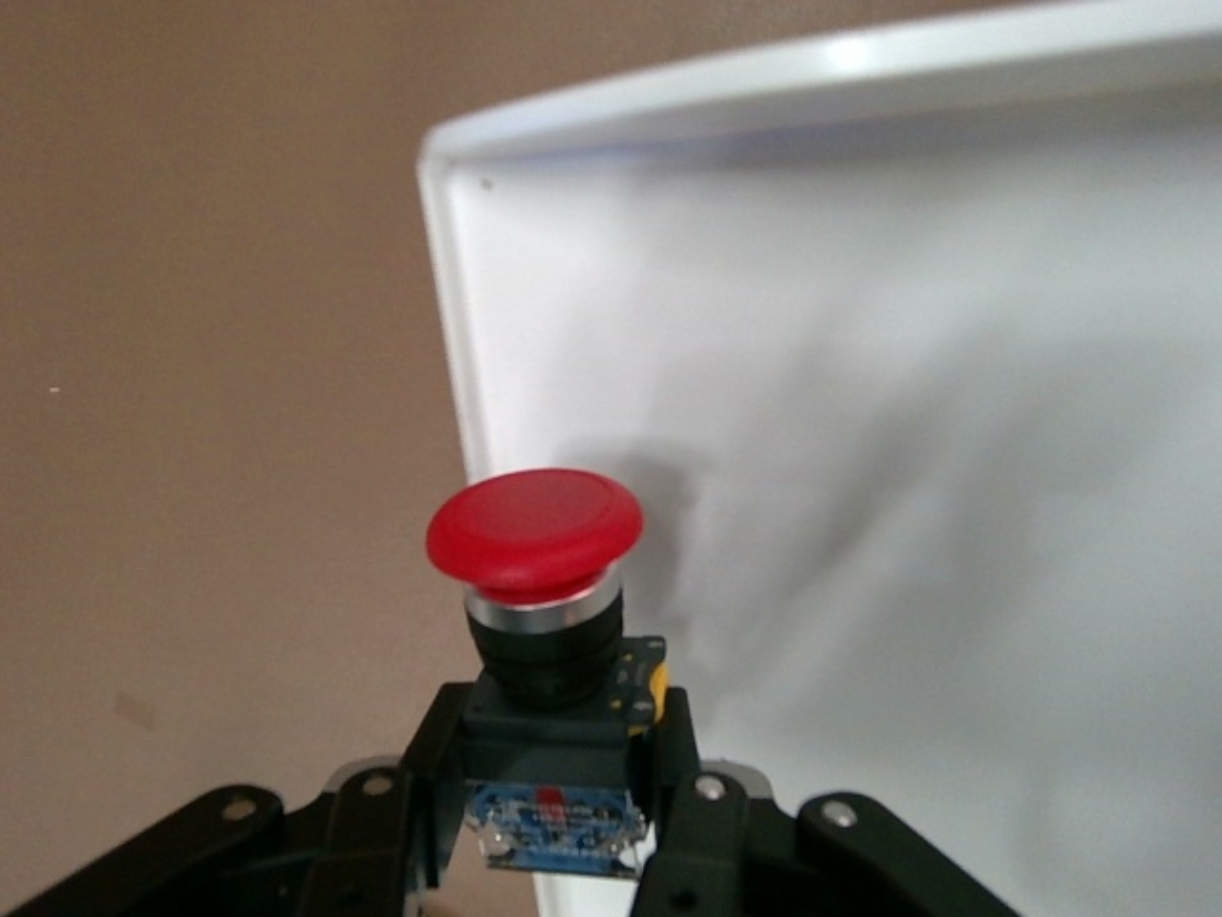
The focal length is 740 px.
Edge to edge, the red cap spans 3.8 centimetres.
